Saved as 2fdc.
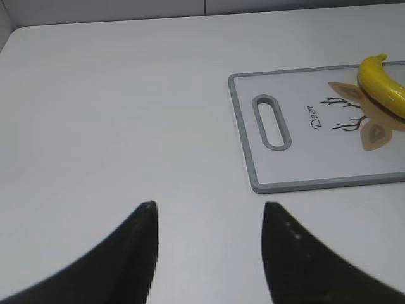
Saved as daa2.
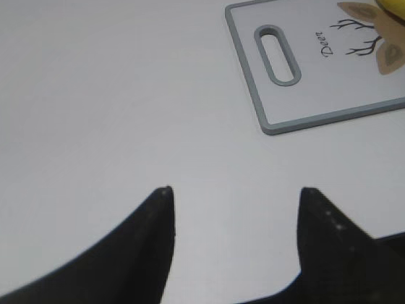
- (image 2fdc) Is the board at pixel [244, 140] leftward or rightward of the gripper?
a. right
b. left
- a
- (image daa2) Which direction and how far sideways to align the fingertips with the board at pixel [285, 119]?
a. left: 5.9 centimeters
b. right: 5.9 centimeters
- b
